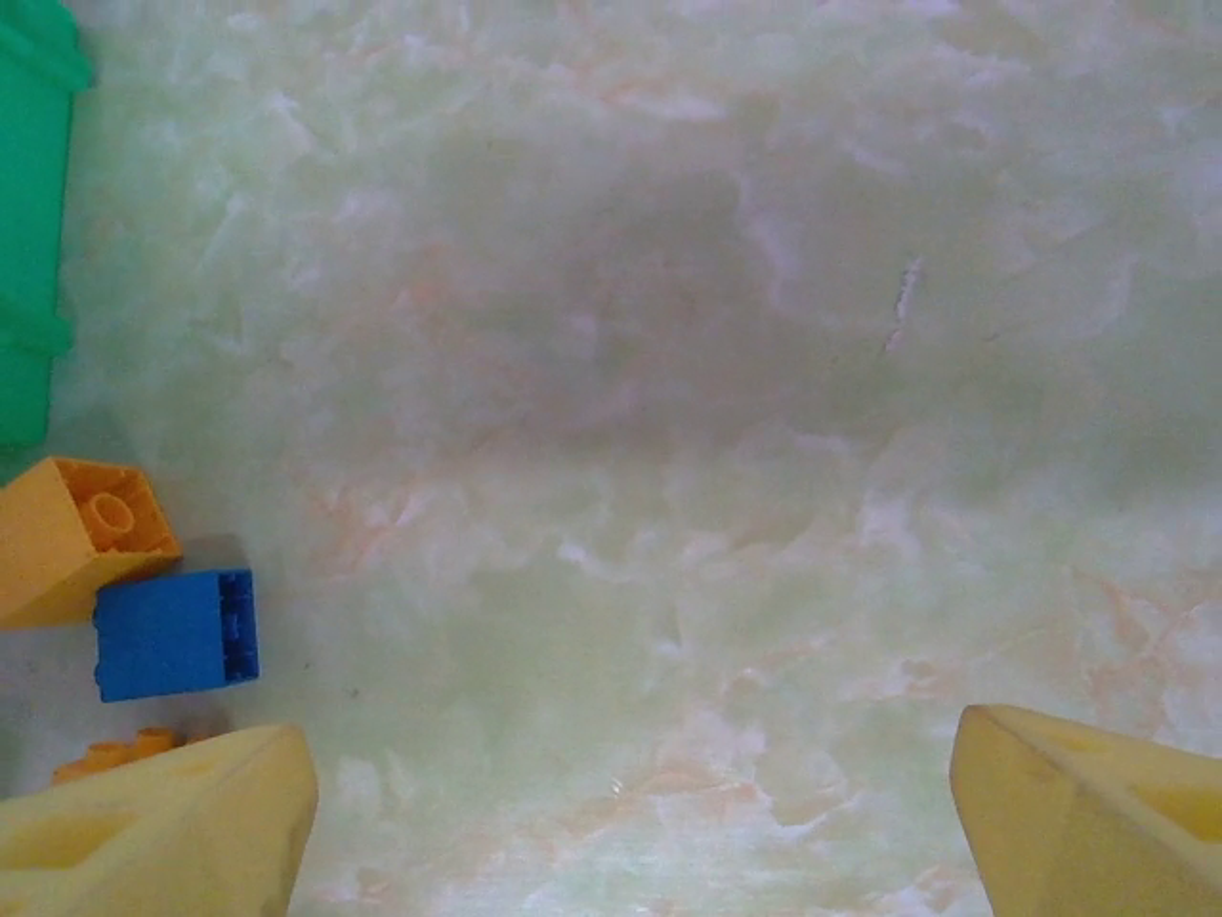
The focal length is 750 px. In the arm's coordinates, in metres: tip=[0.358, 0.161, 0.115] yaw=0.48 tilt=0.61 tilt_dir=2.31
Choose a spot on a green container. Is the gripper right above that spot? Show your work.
Green container: at (44, 67)
Spot straight below the gripper: (700, 660)
Error right in the image: about -0.194 m
Error up in the image: about 0.183 m
Image right, in the arm's axes = (cos(yaw), sin(yaw)) = (cos(0.48), sin(0.48)) = (0.887, 0.462)
Image up, in the arm's axes = (-sin(yaw), cos(yaw)) = (-0.462, 0.887)
Move = error right * image right + error up * image up = -0.194 * (0.887, 0.462) + 0.183 * (-0.462, 0.887) = (-0.257, 0.073) m
New position = tip + move = (0.358, 0.161) + (-0.257, 0.073) = (0.101, 0.234) m
Distance to move = sqrt((-0.257)^2 + 0.073^2) = 0.267 m
Lined up (within 0.02 m)? 0.267 >= 0.02, so no
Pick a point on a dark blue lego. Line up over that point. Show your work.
Dark blue lego: at (176, 635)
Spot straight below the gripper: (700, 660)
Error right in the image: about -0.140 m
Error up in the image: about 0.009 m
Image right, in the arm's axes = (cos(yaw), sin(yaw)) = (cos(0.48), sin(0.48)) = (0.887, 0.462)
Image up, in the arm's axes = (-sin(yaw), cos(yaw)) = (-0.462, 0.887)
Move = error right * image right + error up * image up = -0.140 * (0.887, 0.462) + 0.009 * (-0.462, 0.887) = (-0.128, -0.057) m
New position = tip + move = (0.358, 0.161) + (-0.128, -0.057) = (0.230, 0.104) m
Distance to move = sqrt((-0.128)^2 + (-0.057)^2) = 0.140 m
Lined up before the move (within 0.02 m)? 0.140 >= 0.02, so no
